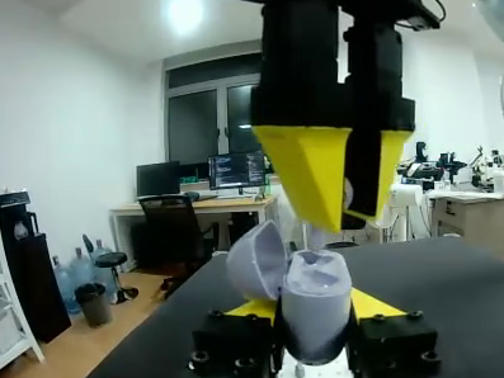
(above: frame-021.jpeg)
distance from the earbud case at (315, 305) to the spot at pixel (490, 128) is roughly 10.9 ft
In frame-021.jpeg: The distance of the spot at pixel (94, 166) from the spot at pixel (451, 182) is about 10.4 ft.
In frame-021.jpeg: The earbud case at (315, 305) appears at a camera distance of 0.3 ft.
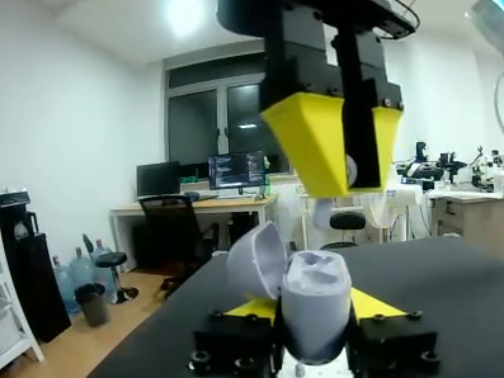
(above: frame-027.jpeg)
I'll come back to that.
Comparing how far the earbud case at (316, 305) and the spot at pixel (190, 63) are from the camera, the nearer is the earbud case at (316, 305).
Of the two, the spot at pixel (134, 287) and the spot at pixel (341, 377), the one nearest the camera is the spot at pixel (341, 377).
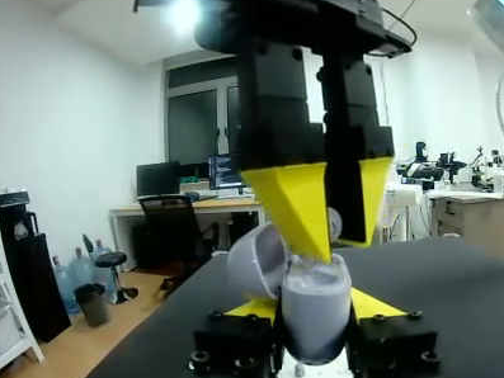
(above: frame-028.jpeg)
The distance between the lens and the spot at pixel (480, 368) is 0.5 ft.
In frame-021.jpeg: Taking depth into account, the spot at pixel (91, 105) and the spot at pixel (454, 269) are 9.9 ft apart.
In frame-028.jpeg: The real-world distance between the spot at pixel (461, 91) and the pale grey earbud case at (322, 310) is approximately 10.7 ft.
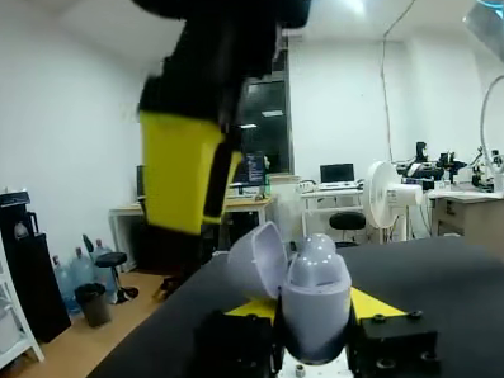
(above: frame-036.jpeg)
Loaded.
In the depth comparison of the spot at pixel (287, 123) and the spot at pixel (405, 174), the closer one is the spot at pixel (405, 174).
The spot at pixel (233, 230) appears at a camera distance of 7.9 ft.
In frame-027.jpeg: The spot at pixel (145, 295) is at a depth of 7.1 ft.
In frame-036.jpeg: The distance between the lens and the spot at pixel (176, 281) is 7.5 ft.
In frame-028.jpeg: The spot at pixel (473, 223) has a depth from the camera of 3.6 ft.
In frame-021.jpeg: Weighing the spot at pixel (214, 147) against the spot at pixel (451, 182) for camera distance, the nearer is the spot at pixel (451, 182).
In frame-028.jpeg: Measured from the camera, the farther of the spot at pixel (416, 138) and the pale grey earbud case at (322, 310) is the spot at pixel (416, 138).
